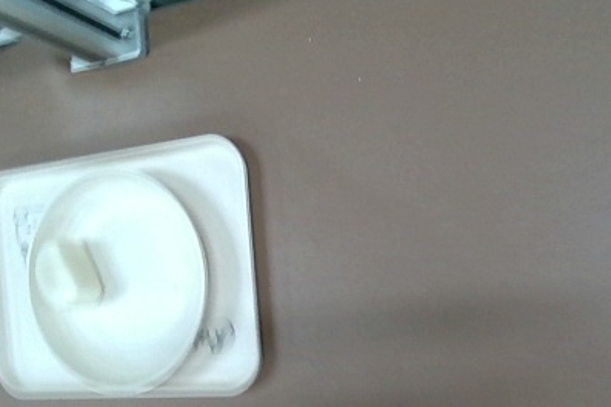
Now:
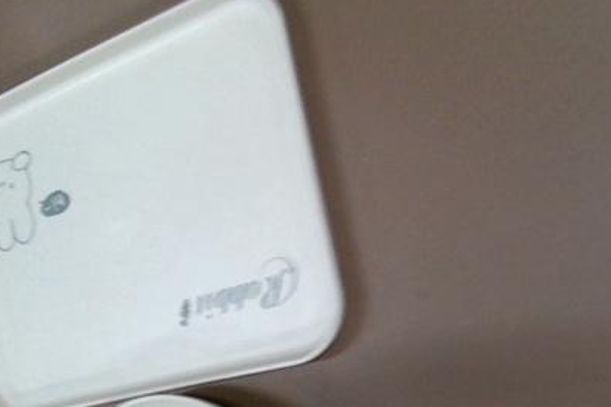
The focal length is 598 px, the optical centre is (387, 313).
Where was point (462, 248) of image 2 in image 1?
[341, 340]
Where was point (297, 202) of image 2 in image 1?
[241, 291]
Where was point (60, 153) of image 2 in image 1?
[82, 218]
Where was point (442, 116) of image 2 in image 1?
[340, 254]
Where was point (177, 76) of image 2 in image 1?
[172, 186]
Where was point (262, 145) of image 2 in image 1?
[223, 248]
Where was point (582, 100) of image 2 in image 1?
[422, 264]
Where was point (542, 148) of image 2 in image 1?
[396, 288]
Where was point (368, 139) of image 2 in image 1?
[292, 257]
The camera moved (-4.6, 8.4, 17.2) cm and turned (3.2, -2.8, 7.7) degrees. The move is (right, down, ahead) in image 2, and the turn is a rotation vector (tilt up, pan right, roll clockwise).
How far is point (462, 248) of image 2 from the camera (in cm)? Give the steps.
Match in image 1: (341, 340)
Lens distortion: small
Without the rotation = (341, 340) rotated by (-3.2, 2.8, -7.7) degrees = (376, 377)
Parallax in y = 377 - 248 = 129 px
Pixels from centre = 377 - 313 = 64 px
Depth = (focal length × move down - pixels from centre × move ahead) / parallax = (598 × 8.4 - 64 × 17.2) / 129 = (5023.2 - 1100.8) / 129 = 3922.4 / 129 = 30.4 cm
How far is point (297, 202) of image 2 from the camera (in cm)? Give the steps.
Match in image 1: (241, 291)
Lens distortion: small
Without the rotation = (241, 291) rotated by (-3.2, 2.8, -7.7) degrees = (272, 342)
Parallax in y = 342 - 202 = 140 px
Pixels from centre = 342 - 313 = 29 px
Depth = (focal length × move down - pixels from centre × move ahead) / parallax = (598 × 8.4 - 29 × 17.2) / 140 = (5023.2 - 498.8) / 140 = 4524.4 / 140 = 32.3 cm
